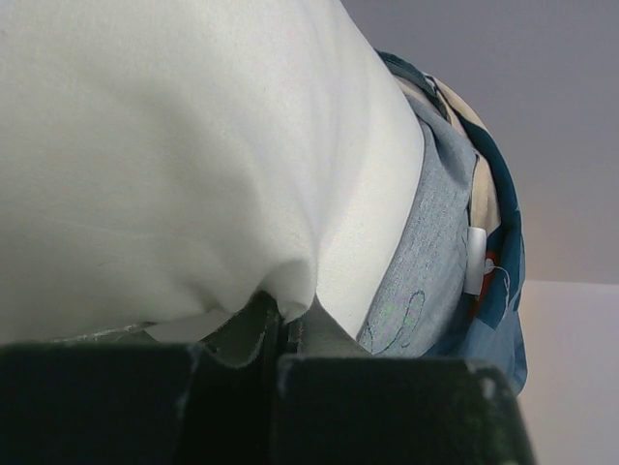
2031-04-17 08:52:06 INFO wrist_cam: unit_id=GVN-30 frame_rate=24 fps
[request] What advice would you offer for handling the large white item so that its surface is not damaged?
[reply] Hold gently; avoid pulling sharply.
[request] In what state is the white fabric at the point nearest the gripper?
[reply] Pinched and creased.
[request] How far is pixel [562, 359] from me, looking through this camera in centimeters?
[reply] 78.8 cm
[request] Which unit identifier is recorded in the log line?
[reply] The recorded unit identifier is GVN-30.
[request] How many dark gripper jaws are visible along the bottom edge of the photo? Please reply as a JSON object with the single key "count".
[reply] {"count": 2}
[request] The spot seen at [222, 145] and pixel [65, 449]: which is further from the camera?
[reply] The spot seen at [222, 145]
